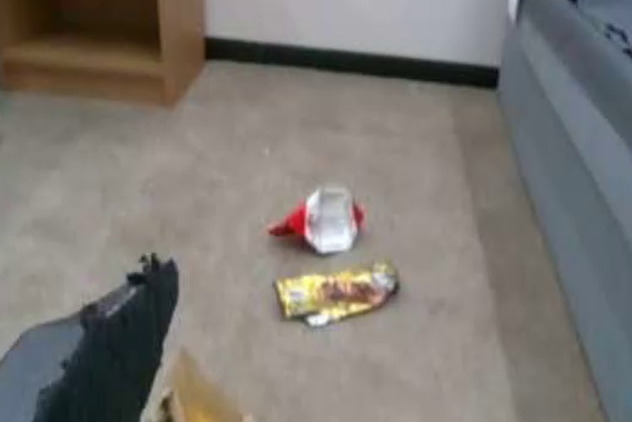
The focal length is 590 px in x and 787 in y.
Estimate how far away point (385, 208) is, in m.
1.124
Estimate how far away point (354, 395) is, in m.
0.760
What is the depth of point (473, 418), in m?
0.752
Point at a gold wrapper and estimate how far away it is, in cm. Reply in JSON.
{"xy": [321, 298], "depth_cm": 88.1}
